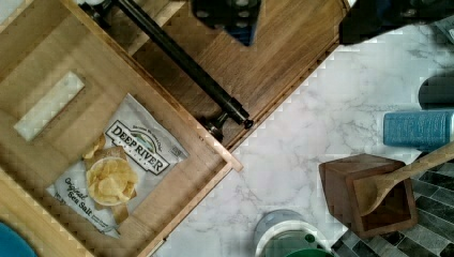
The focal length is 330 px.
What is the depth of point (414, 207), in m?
0.444
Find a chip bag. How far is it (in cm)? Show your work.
Location: (107, 182)
Endpoints: (81, 215), (158, 124)
Apparent size = √((158 − 81)² + (215 − 124)²) = 119 px
Actual size ≈ 16.7 cm
Distance from the camera = focal length × actual size / apparent size = 330 × 16.7 / 119 = 46.3 cm
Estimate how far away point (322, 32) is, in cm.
53.7
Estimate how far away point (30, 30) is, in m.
0.486
